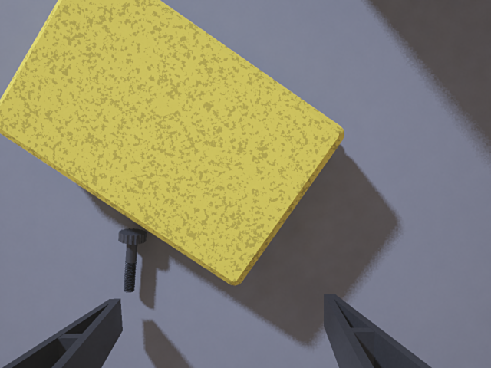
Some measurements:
Q1. Can you confirm the sponge at pixel (x=167, y=128) lies to the right of the end effector?
A1. No

Q2. Suppose you drive the end effector forward by 2 cm. Would you still come up short of point (x=27, y=201)?
A2. No

Q3. Gripper-frame vertical error to the bolt at pixel (x=131, y=254), in centimeters? Round it.
A3. up: 2

Q4. Check whether the bolt at pixel (x=131, y=254) lies right of the TCP.
A4. No

Q5. alignment move for point (x=459, y=106), in centimeters? Round it.
A5. right: 8, then up: 7

Q6. Which way, and how far, should the hand shift sideways to be centered on point (x=484, y=148), in centimeters? Round it.
A6. right: 9

